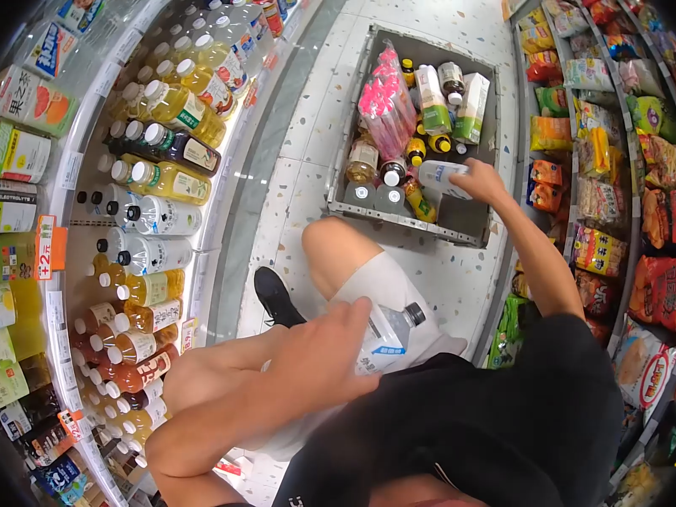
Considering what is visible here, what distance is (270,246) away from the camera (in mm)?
881

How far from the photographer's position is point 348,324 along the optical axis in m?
0.288

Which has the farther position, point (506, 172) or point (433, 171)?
point (506, 172)

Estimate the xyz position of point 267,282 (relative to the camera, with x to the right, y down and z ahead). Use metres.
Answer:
(-0.232, 0.096, 0.830)

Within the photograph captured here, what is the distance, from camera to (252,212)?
2.837 ft

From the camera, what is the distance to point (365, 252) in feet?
1.854

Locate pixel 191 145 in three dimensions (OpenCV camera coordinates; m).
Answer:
(-0.312, -0.230, 0.455)

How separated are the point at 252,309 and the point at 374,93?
77.0 cm

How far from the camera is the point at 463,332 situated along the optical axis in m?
0.894

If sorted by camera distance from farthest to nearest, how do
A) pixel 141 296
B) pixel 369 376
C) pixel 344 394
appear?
pixel 141 296
pixel 369 376
pixel 344 394

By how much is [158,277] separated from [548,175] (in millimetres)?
1236

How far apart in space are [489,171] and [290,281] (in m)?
0.698

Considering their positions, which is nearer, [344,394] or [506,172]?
[344,394]

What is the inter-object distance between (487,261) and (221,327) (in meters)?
1.042

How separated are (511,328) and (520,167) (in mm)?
627

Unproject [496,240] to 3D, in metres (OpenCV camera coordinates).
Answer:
(0.608, -0.051, 0.868)

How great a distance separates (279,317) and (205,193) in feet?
1.403

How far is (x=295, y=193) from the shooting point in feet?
2.831

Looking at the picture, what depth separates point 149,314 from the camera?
1.545 feet

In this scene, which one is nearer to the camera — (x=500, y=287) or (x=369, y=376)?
(x=369, y=376)

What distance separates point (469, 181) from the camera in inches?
19.67

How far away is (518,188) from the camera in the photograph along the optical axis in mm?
817

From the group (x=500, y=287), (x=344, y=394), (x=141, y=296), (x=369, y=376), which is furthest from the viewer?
(x=500, y=287)
